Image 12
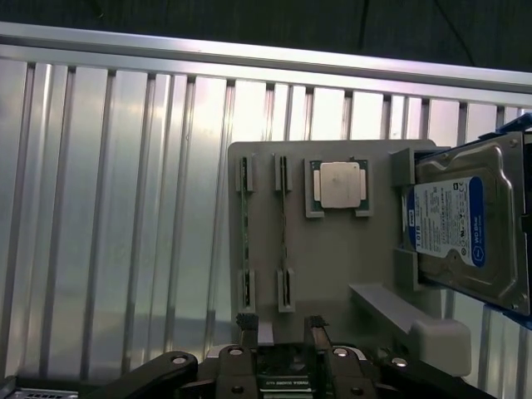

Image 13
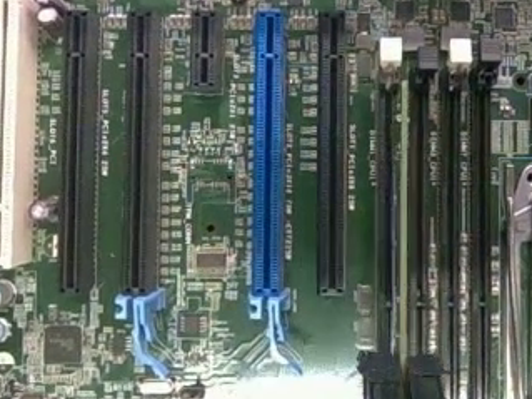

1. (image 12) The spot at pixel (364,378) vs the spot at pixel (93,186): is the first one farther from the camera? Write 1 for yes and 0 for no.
0
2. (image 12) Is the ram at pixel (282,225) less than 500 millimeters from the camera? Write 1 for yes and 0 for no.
1
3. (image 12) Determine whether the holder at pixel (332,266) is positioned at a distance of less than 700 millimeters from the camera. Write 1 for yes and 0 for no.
1
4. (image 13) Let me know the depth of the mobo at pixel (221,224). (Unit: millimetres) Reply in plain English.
The camera is 222 millimeters from the mobo at pixel (221,224).
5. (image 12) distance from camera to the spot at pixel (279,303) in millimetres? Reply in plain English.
Its depth is about 298 millimeters.
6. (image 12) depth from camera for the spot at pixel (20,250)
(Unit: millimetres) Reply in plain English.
Roughly 314 millimeters.
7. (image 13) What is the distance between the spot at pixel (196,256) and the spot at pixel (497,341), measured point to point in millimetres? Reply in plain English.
102 millimeters or so.
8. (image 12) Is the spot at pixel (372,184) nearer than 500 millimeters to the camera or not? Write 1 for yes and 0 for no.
1
